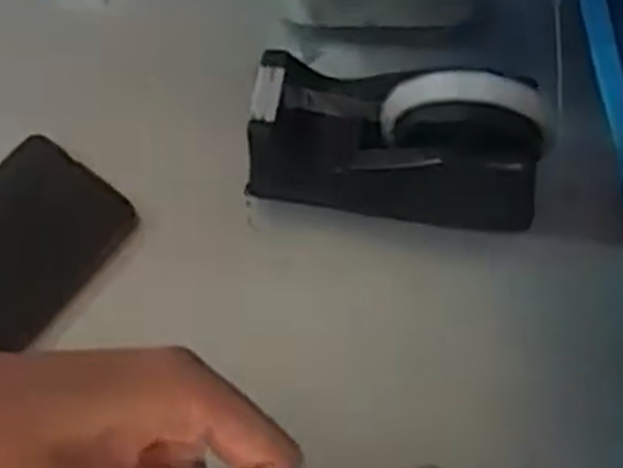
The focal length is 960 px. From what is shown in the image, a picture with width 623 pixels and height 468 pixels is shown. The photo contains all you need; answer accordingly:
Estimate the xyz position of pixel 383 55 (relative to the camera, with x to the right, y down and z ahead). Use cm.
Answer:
(4.6, -11.2, 59.1)

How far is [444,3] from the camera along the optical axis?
0.544 meters

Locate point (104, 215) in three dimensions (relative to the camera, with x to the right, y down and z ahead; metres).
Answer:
(-0.110, -0.012, 0.536)

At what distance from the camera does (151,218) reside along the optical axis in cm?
55.3

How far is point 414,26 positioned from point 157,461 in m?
0.332

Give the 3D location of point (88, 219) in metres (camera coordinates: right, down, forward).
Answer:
(-0.119, -0.009, 0.536)

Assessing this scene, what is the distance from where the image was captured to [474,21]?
55.5 centimetres

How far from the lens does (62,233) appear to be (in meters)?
0.535

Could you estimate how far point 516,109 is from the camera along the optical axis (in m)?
0.454

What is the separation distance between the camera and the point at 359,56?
0.593 meters

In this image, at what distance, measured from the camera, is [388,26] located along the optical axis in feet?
1.846

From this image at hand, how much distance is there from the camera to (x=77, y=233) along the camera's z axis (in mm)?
535

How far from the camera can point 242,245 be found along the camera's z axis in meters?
0.554

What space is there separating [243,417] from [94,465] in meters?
0.047
